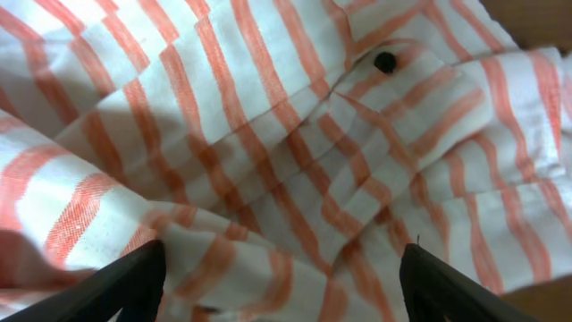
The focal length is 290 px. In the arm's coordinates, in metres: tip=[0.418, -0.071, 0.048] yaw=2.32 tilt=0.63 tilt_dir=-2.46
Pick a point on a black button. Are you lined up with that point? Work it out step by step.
Black button: at (385, 62)
Where the gripper would land if lowered vertically: (278, 249)
Error right in the image ~ 0.061 m
Error up in the image ~ 0.106 m
Image right, in the arm's axes = (cos(yaw), sin(yaw)) = (cos(2.32), sin(2.32)) = (-0.681, 0.732)
Image up, in the arm's axes = (-sin(yaw), cos(yaw)) = (-0.732, -0.681)
Move = error right * image right + error up * image up = 0.061 * (-0.681, 0.732) + 0.106 * (-0.732, -0.681) = (-0.119, -0.028) m
Target = tip + move = (0.418, -0.071) + (-0.119, -0.028) = (0.299, -0.099) m
Distance to move = sqrt((-0.119)**2 + (-0.028)**2) = 0.122 m
Lined up (within 0.02 m)? 0.122 >= 0.02, so no
